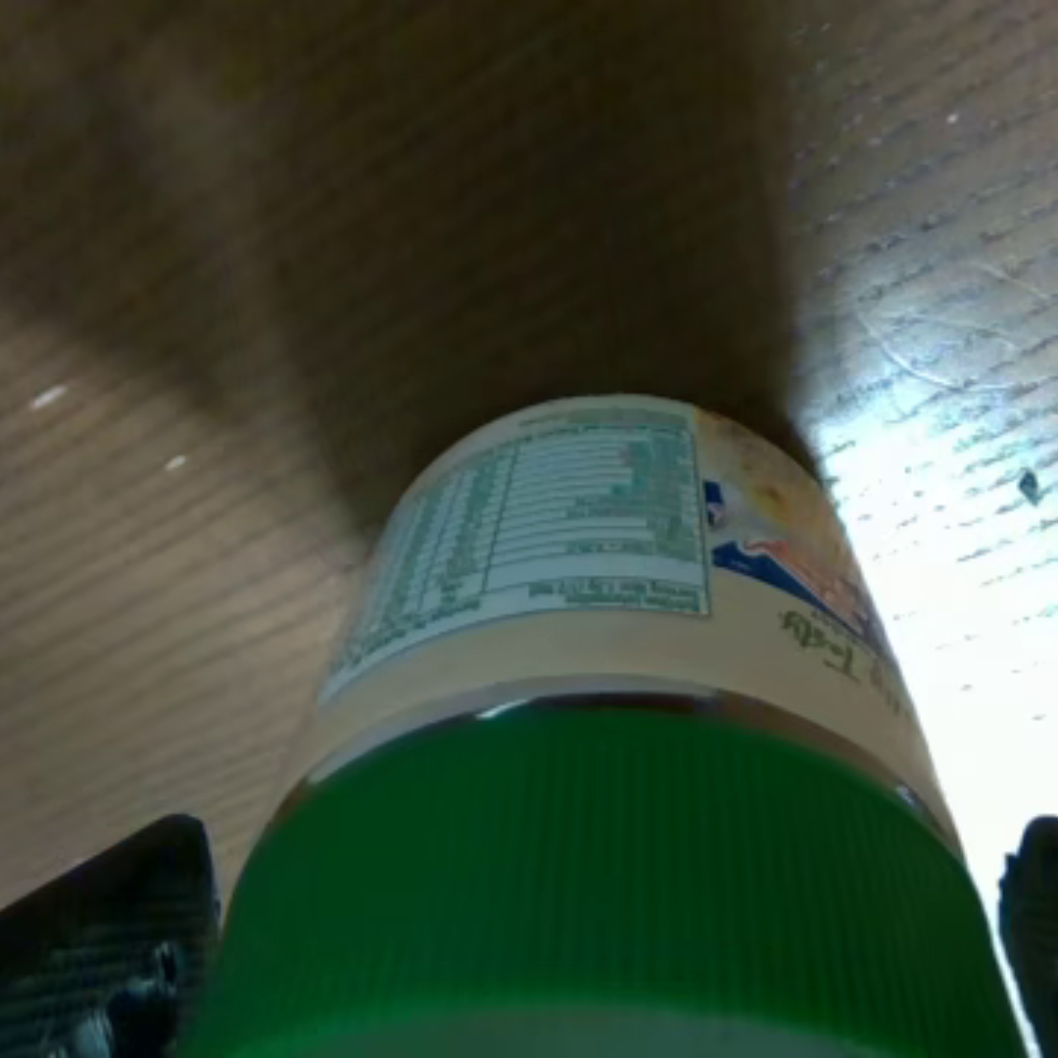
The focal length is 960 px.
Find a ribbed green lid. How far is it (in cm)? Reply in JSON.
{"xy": [577, 880], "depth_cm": 5.7}
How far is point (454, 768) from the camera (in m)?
0.066
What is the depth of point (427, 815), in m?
0.063
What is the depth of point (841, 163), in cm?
10.8
